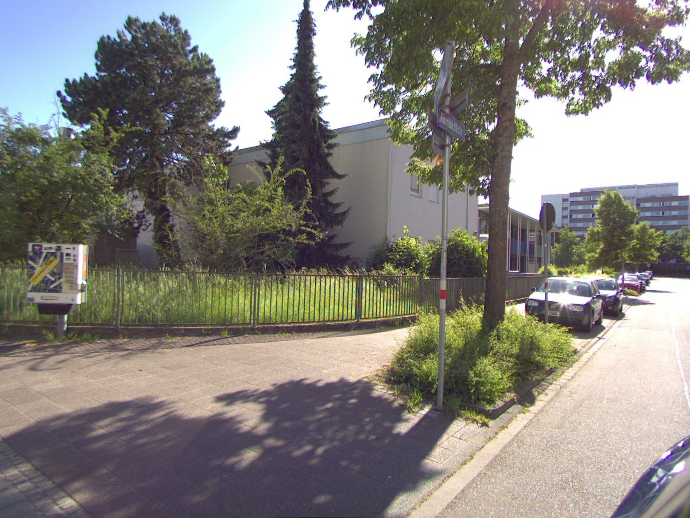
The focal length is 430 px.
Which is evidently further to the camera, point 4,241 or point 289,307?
point 4,241

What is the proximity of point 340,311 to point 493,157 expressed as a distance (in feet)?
15.4

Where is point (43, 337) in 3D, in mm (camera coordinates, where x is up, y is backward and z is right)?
(-1364, -7455, -5452)

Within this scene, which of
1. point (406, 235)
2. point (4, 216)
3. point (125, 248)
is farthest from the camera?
point (125, 248)

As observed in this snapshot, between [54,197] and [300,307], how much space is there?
305 inches

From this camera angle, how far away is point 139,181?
23.4 m

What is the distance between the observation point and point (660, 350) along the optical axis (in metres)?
9.51

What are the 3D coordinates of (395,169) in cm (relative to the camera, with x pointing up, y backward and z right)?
(410, -2061, 238)

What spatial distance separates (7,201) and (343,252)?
14122 mm

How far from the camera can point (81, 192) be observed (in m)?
12.4

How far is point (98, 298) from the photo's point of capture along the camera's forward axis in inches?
346

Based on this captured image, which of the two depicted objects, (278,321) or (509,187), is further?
(278,321)

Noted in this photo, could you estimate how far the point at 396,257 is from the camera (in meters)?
17.9

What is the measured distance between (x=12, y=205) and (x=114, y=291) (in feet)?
16.2

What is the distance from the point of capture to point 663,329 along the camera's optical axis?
1331cm

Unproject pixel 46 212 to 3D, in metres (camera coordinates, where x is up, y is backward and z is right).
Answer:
(1.24, -11.36, -8.23)

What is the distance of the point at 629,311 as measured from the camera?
1914 centimetres

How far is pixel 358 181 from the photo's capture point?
837 inches

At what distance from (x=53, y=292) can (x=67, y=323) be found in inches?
37.3

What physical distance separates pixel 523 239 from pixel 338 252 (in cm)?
3277

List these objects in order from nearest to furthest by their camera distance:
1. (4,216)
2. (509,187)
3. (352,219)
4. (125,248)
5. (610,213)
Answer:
(509,187) → (4,216) → (352,219) → (125,248) → (610,213)

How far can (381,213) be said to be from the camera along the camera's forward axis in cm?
2050

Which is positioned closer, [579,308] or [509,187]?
[509,187]
